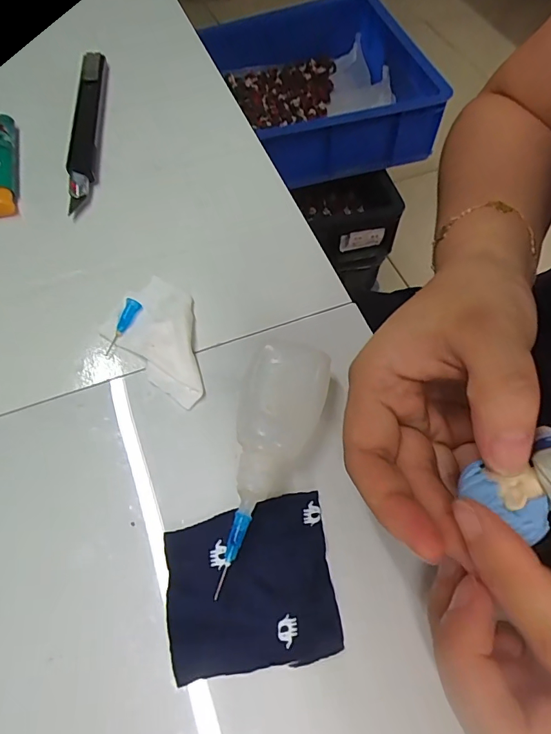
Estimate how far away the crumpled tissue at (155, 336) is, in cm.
21.5
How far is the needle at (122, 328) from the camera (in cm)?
21.6
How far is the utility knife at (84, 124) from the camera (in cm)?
28.4
